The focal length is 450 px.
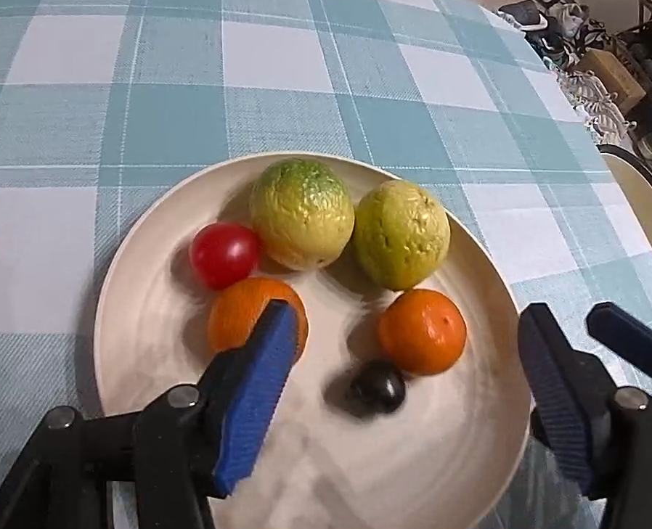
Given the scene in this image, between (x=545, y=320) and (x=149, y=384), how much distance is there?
0.487 ft

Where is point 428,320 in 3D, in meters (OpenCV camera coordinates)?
(0.043, 0.024, 0.187)

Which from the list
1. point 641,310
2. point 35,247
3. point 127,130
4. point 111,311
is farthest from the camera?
point 641,310

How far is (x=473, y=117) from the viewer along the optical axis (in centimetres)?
32.4

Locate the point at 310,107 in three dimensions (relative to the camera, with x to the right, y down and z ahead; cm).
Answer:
(-1.2, -10.0, 27.6)

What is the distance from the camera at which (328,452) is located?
0.18 meters

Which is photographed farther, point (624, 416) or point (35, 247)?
point (35, 247)

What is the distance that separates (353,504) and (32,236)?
0.618 feet

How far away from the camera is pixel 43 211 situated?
0.19 meters

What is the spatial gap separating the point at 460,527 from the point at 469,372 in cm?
8.3

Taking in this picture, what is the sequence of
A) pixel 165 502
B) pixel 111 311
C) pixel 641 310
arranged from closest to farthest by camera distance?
pixel 165 502, pixel 111 311, pixel 641 310

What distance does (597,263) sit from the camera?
0.29m

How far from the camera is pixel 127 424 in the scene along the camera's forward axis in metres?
0.08

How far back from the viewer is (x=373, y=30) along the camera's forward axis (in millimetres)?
340

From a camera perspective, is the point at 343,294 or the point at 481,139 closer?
the point at 343,294

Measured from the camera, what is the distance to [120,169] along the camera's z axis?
0.21 m

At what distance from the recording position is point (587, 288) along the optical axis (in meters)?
0.28

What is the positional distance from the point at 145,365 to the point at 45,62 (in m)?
0.20

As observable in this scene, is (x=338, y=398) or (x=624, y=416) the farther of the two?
(x=338, y=398)

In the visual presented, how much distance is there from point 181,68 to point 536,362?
26.0cm

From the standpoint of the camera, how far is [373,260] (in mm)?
200

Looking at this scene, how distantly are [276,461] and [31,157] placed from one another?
0.633 ft

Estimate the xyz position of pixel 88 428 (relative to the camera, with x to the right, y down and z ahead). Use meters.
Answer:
(-0.052, 0.037, 0.082)
